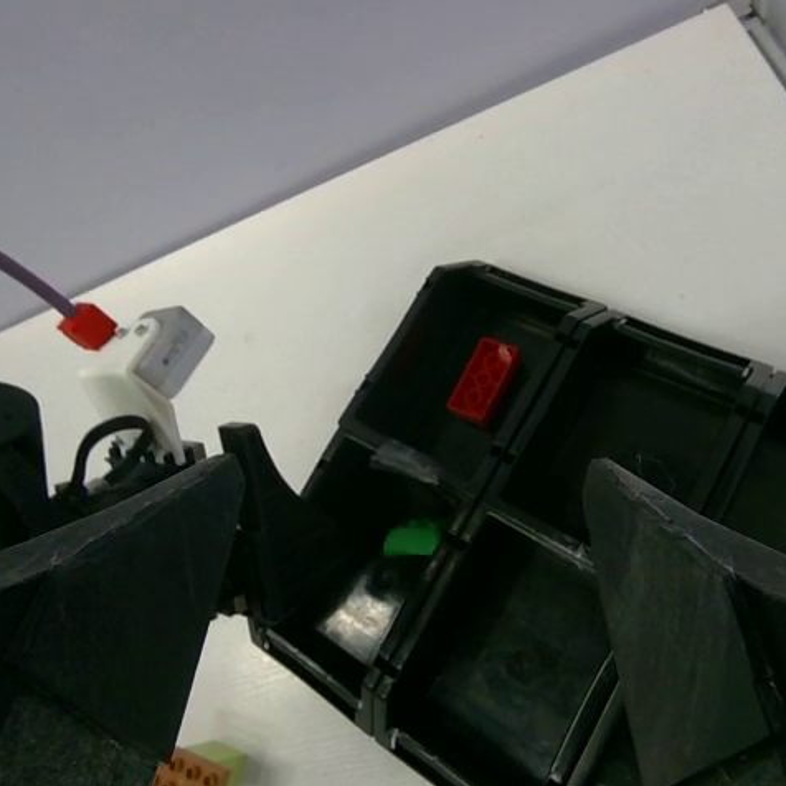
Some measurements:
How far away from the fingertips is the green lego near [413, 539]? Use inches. Distance from the claw tips to the green lego near [413, 539] is estimated at 13.0 inches.
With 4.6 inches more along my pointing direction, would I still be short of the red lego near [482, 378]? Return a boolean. True
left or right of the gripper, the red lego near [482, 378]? To line up with the red lego near [482, 378], the gripper must shift right.
